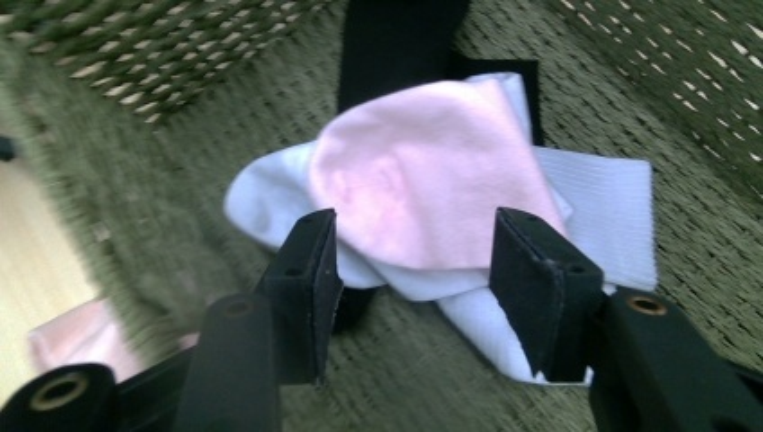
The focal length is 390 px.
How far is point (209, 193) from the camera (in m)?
0.237
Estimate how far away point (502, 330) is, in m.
0.180
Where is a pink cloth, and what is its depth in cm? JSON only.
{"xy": [425, 161], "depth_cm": 16.6}
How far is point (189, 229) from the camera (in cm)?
19.5
